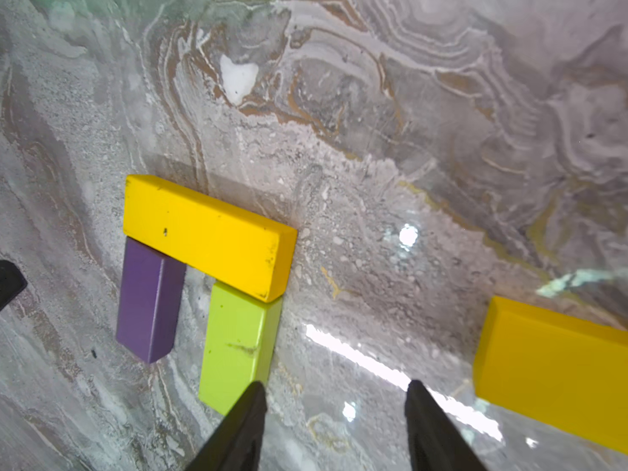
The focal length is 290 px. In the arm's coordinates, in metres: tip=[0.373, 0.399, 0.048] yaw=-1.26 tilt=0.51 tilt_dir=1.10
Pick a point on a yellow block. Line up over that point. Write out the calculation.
Yellow block: at (217, 237)
Where the gripper would land: (361, 352)
Gap right in the image ≈ -0.061 m
Gap up in the image ≈ 0.046 m
Image right, in the arm's axes = (cos(yaw), sin(yaw)) = (cos(-1.26), sin(-1.26)) = (0.306, -0.952)
Image up, in the arm's axes = (-sin(yaw), cos(yaw)) = (0.952, 0.306)
Move = gap right × image right + gap up × image up = -0.061 × (0.306, -0.952) + 0.046 × (0.952, 0.306) = (0.025, 0.072) m
Goal = tip + move = (0.373, 0.399) + (0.025, 0.072) = (0.398, 0.471) m
Length of the move = √(0.025² + 0.072²) = 0.076 m
Lined up already (within 0.02 m)? 0.076 ≥ 0.02, so no
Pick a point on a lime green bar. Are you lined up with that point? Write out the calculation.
Lime green bar: at (242, 320)
Where the gripper would land: (361, 352)
Gap right in the image ≈ -0.050 m
Gap up in the image ≈ 0.012 m
Image right, in the arm's axes = (cos(yaw), sin(yaw)) = (cos(-1.26), sin(-1.26)) = (0.306, -0.952)
Image up, in the arm's axes = (-sin(yaw), cos(yaw)) = (0.952, 0.306)
Move = gap right × image right + gap up × image up = -0.050 × (0.306, -0.952) + 0.012 × (0.952, 0.306) = (-0.004, 0.051) m
Goal = tip + move = (0.373, 0.399) + (-0.004, 0.051) = (0.369, 0.450) m
Length of the move = √((-0.004)² + 0.051²) = 0.051 m
Lined up (within 0.02 m)? 0.051 ≥ 0.02, so no
